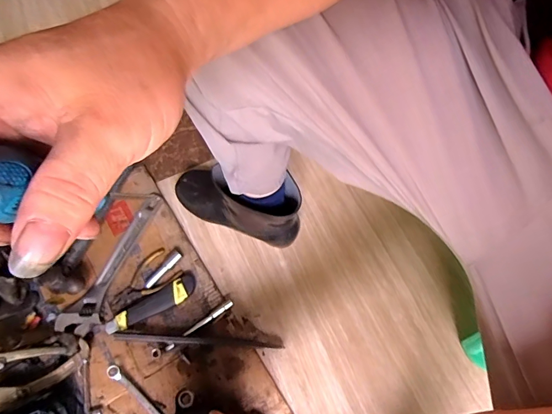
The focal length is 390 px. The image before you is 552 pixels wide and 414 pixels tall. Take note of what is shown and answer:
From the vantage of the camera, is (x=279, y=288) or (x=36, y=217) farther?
(x=279, y=288)

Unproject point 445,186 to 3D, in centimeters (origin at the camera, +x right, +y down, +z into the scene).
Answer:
(13.5, -1.7, 31.5)

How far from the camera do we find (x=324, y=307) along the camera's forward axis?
0.669 meters

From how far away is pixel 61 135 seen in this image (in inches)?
5.77

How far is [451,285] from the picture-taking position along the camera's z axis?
0.657m

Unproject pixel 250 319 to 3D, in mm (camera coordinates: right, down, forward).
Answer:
(-43, 193, 673)

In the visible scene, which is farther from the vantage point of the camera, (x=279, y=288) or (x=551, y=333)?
(x=279, y=288)

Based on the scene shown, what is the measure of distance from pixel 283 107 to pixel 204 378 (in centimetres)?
47.7

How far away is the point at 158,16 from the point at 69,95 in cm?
5.5

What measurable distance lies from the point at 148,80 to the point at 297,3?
0.140m

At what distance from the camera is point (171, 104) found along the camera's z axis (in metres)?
0.168

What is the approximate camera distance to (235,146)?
44.7cm

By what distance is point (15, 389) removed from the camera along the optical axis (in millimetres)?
601

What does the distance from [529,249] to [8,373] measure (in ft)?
2.456

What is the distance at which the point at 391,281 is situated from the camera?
674mm

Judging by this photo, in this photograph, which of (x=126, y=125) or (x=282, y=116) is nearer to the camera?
(x=126, y=125)

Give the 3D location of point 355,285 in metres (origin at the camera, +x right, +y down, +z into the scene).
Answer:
(0.137, 0.135, 0.679)

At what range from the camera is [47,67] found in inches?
5.67

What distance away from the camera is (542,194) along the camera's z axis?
274 mm

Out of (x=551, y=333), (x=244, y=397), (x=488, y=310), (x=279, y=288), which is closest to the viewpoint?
(x=551, y=333)

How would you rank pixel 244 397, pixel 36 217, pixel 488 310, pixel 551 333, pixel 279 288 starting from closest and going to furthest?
pixel 36 217
pixel 551 333
pixel 488 310
pixel 244 397
pixel 279 288

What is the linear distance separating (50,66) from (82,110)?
1.8cm

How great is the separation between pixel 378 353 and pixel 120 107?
1.993ft
